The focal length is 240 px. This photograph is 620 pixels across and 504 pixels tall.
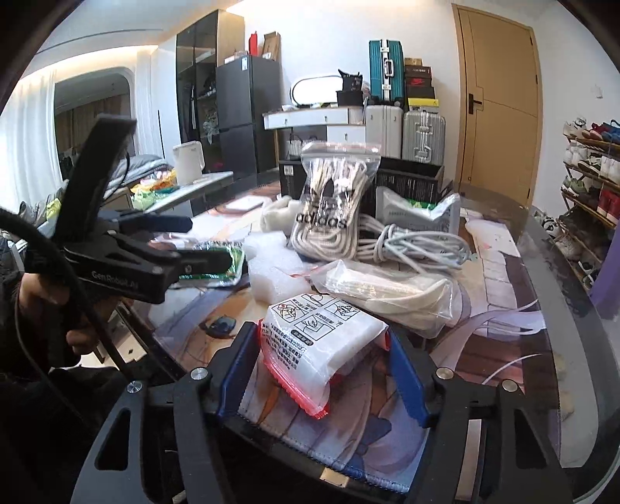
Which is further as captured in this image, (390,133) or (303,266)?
(390,133)

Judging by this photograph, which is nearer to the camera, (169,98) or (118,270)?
(118,270)

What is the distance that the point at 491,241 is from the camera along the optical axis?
0.797 ft

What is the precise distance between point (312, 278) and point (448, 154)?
2.440m

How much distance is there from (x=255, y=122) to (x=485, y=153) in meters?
2.304

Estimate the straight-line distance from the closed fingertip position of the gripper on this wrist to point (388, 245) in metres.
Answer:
0.083

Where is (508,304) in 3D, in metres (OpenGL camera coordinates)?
(0.155, -0.030, -0.151)

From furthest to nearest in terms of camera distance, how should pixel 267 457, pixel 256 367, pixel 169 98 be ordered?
1. pixel 169 98
2. pixel 256 367
3. pixel 267 457

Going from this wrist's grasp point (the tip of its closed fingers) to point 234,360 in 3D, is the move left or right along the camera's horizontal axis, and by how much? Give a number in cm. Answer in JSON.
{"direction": "left", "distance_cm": 3.4}

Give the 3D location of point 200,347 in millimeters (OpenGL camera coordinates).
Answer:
(-77, -49, -130)

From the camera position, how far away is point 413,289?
0.381ft

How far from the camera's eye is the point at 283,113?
184.2 centimetres

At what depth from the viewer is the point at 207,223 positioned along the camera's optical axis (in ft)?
0.984

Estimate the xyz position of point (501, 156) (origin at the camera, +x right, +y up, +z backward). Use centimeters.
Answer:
(178.0, 111.5, -165.4)

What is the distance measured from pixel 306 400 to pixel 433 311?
7.5 cm

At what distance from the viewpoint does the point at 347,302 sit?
0.129 meters

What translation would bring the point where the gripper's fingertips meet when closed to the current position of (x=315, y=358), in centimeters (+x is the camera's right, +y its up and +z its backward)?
(-0.4, 0.0, 3.8)

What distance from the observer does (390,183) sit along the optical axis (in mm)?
204

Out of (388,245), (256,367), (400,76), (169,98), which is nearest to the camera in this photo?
(256,367)

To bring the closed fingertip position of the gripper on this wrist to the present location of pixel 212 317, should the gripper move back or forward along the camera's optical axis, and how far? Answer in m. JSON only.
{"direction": "forward", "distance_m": 0.023}

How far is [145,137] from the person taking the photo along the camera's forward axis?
2421 mm

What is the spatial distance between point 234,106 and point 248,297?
256.3 cm

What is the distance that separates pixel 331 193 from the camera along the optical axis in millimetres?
195

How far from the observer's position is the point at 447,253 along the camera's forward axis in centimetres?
16.2

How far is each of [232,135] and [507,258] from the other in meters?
2.627

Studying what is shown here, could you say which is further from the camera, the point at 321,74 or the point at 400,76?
the point at 321,74

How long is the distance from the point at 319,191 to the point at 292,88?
2583mm
